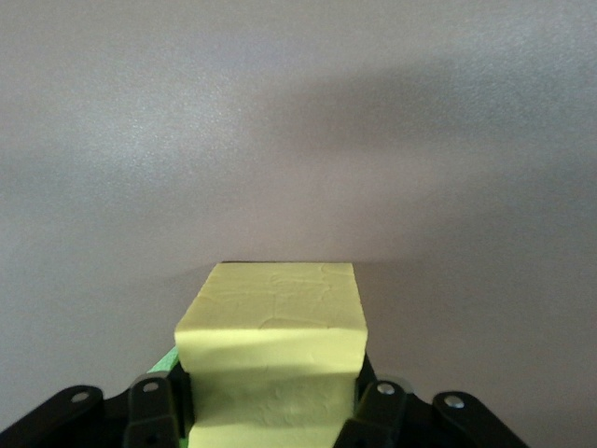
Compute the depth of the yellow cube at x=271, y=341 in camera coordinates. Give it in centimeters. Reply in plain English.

The yellow cube at x=271, y=341 sits 11.4 cm from the camera.

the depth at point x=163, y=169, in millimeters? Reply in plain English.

In this image, the depth of point x=163, y=169 is roughly 164 mm.

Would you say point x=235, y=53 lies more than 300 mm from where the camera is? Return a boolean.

False

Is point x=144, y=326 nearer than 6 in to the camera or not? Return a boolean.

False

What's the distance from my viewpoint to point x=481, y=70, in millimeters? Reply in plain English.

The z-distance from the camera to point x=481, y=70 is 146 mm.

